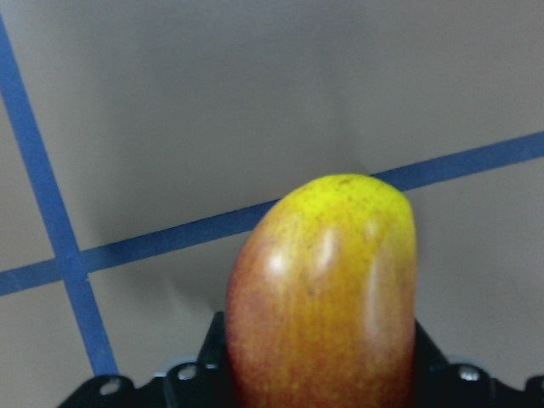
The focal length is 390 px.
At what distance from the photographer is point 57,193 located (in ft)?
0.49

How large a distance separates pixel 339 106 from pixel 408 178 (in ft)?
0.13

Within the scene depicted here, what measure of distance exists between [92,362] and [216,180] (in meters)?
0.09

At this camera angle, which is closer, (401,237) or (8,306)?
(401,237)

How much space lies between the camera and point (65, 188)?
14.9 cm

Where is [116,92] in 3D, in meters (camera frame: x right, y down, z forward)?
(-0.058, -0.042, 0.146)

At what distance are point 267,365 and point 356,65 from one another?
109 millimetres

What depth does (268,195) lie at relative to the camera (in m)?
0.15

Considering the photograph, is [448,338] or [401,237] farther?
[448,338]

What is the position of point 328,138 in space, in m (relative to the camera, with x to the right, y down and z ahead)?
(0.021, -0.025, 0.150)

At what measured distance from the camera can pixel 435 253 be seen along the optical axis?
0.513 ft

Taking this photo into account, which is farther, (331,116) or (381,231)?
(331,116)

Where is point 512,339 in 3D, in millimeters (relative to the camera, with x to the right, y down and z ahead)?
(98, 55, 162)

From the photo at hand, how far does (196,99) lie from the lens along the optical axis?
0.482 ft

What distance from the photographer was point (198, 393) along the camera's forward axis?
0.331 ft

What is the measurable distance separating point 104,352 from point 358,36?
0.513 ft

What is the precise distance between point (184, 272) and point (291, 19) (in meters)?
0.10

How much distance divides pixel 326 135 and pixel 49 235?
11.2 centimetres

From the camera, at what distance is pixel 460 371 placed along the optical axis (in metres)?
0.11

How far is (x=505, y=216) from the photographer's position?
0.16 meters

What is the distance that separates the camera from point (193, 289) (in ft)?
0.51
